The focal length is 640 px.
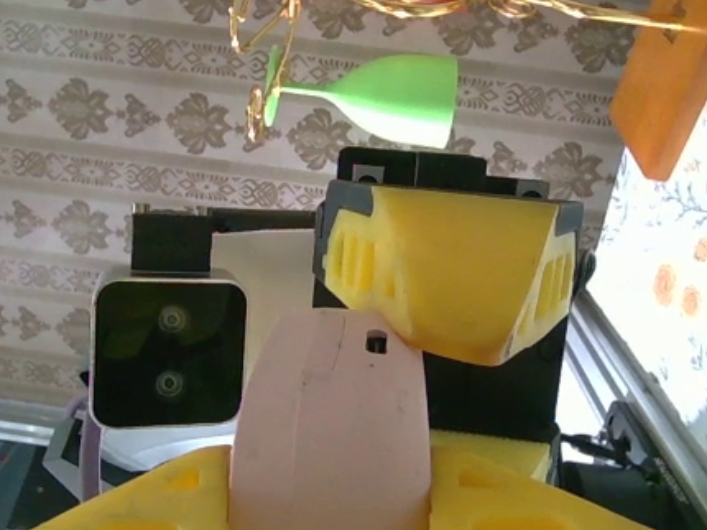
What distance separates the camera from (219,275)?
0.585 feet

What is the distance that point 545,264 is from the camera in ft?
0.360

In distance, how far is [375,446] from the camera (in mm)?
83

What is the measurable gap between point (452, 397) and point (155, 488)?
0.110 meters

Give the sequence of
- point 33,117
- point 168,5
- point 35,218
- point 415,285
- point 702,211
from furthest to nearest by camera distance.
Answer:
point 35,218 → point 33,117 → point 168,5 → point 702,211 → point 415,285

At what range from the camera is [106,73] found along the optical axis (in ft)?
2.227

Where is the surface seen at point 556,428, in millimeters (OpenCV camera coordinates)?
(55, 44, 178)

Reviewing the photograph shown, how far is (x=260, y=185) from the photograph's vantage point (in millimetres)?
723

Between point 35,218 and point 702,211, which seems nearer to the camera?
point 702,211

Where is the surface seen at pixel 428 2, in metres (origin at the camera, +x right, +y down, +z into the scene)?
(0.057, -0.201, 0.485)

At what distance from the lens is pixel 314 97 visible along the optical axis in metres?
0.685

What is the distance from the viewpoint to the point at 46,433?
0.828 metres

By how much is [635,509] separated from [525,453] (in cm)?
32.3

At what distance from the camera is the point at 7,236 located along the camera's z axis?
75.6 cm

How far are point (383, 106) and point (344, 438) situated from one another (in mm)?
519

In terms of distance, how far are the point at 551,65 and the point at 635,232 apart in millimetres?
207

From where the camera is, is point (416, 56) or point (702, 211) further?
point (416, 56)

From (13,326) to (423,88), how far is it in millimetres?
601

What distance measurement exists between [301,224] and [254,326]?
4.0 cm

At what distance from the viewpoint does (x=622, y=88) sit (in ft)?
1.909

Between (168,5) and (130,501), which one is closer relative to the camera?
(130,501)

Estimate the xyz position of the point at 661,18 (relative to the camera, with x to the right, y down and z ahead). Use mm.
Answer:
(239, -191, 500)

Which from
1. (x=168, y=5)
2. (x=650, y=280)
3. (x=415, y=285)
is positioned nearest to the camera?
(x=415, y=285)
